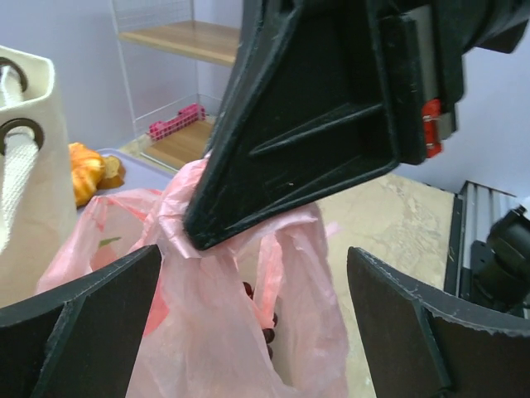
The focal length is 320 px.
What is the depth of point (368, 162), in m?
0.122
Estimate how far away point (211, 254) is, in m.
0.118
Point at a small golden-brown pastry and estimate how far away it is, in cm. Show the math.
Location: (114, 170)
Edges: (105, 172), (124, 175)
Apparent span = sqrt((124 - 105)^2 + (175 - 172)^2) = 19 px
Real span: about 3.7 cm
Distance = focal length * real span / apparent span = 320 * 3.7 / 19 = 62.3 cm
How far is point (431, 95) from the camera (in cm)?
10.9
